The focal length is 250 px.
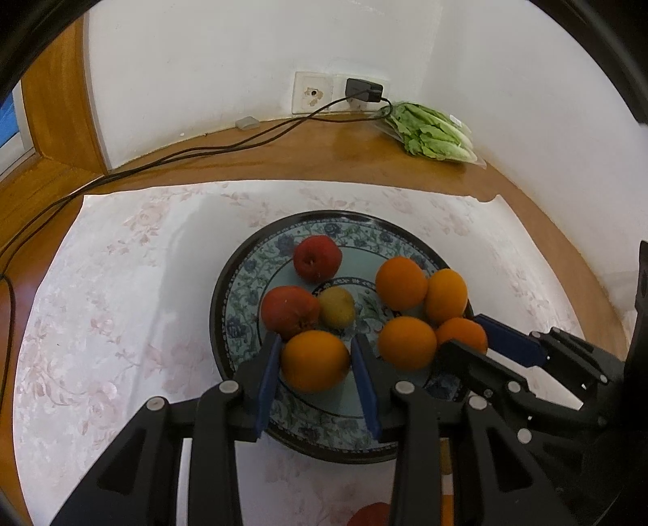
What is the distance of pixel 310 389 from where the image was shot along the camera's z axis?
109mm

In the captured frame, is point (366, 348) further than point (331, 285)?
No

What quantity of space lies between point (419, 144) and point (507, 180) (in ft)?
0.98

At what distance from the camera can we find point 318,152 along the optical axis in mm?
315

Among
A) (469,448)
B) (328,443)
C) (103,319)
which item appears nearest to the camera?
(469,448)

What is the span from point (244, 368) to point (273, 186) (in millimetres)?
205

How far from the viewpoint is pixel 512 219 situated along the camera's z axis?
0.28 meters

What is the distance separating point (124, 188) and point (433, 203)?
1.260 ft

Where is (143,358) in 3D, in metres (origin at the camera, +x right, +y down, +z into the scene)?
(-0.105, 0.051, 0.122)

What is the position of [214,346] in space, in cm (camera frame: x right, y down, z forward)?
(-5.1, 3.6, 11.7)

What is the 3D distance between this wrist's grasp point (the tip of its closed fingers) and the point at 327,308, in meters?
0.02

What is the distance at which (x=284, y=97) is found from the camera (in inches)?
14.03

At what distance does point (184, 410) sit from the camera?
6.8 cm

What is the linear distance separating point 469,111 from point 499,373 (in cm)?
67.2

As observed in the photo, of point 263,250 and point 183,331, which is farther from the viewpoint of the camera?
point 263,250

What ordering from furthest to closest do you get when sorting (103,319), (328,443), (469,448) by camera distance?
(103,319), (328,443), (469,448)

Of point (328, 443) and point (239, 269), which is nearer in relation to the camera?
point (328, 443)

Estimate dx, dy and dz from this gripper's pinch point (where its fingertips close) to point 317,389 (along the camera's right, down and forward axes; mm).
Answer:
(2, 18, -22)

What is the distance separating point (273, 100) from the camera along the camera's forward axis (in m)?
0.35

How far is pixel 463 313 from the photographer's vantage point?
0.511 feet

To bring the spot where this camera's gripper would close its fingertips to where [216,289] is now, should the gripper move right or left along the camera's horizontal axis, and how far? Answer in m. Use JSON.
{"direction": "left", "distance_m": 0.056}

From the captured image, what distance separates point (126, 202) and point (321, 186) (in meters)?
0.22

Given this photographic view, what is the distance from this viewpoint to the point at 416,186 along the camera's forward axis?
0.30 meters

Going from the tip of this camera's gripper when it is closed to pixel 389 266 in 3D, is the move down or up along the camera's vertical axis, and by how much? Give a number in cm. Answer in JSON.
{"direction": "up", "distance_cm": 4.1}

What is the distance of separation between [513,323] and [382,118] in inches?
15.23

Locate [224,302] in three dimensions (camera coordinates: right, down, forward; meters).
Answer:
(-0.052, 0.015, 0.137)

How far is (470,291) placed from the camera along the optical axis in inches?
7.57
